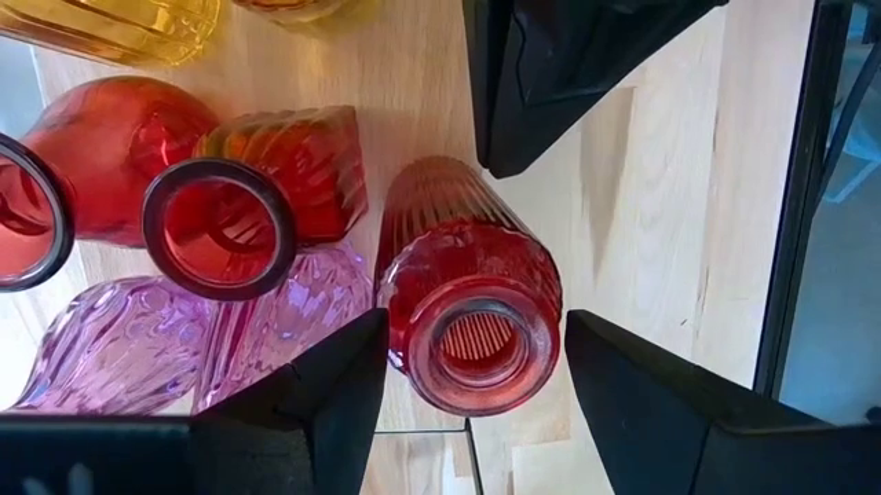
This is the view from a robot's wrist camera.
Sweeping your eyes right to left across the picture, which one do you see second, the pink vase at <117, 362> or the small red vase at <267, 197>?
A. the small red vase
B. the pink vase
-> B
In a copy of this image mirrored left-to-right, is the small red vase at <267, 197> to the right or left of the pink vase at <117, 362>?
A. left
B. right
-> A
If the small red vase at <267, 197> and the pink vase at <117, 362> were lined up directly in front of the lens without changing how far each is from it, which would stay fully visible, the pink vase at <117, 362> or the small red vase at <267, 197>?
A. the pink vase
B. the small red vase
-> B
